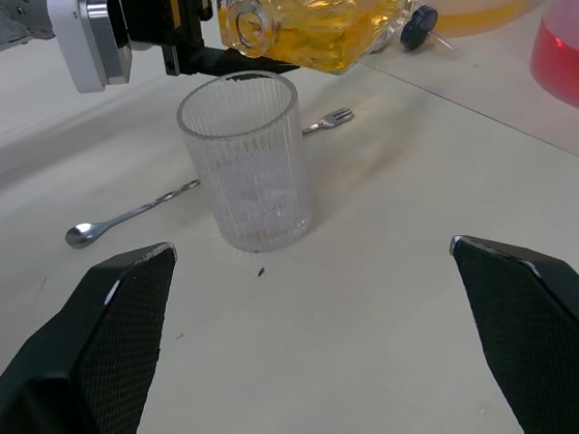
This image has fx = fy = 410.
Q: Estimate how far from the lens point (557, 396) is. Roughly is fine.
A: 3 inches
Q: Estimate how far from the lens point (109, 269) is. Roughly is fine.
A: 3 inches
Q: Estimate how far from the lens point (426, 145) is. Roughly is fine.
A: 13 inches
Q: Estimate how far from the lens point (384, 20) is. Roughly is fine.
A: 9 inches
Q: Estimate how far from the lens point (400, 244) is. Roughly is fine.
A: 10 inches
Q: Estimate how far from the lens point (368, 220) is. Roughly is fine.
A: 11 inches
